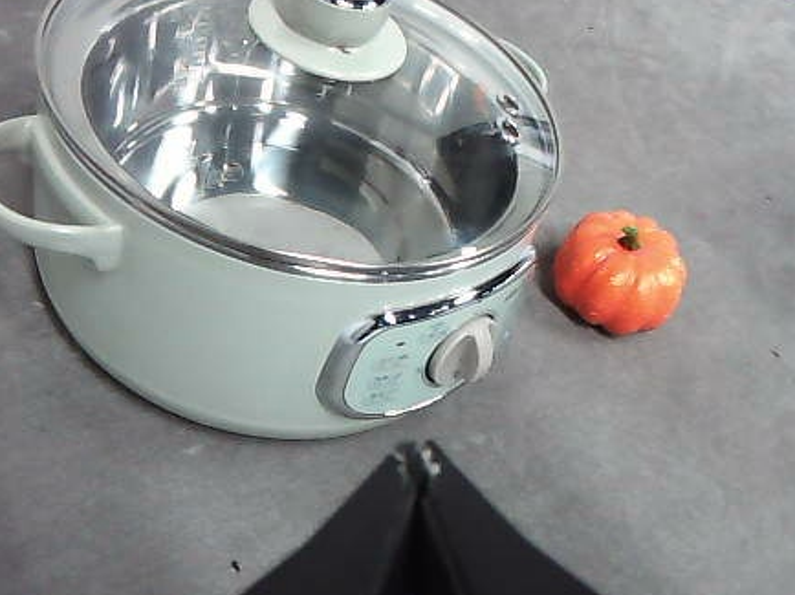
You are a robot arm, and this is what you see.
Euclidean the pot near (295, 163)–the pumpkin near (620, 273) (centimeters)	21.1
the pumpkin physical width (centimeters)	8.0
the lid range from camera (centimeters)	49.9
